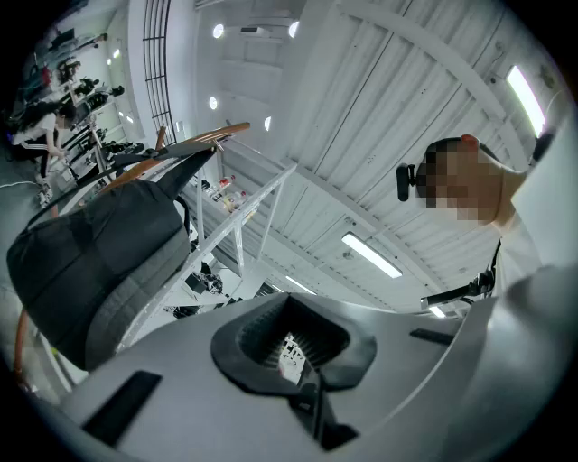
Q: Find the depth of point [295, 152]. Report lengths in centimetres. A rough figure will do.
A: 181
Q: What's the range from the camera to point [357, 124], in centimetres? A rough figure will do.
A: 118
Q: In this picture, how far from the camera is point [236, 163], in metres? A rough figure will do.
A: 1.00
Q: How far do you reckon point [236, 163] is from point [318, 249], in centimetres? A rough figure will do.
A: 280
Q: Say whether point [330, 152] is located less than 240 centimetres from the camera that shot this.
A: yes
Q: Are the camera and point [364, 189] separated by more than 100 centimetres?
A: yes
